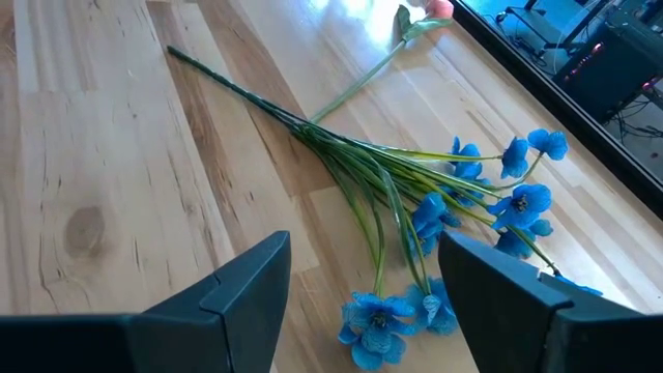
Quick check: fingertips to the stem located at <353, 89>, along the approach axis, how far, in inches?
9.1 in
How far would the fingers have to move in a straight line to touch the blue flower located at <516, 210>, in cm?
12.2 cm
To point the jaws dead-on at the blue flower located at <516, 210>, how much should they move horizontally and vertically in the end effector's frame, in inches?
3.6 in to the right, then 0.9 in down
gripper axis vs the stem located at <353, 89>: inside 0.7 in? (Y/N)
N
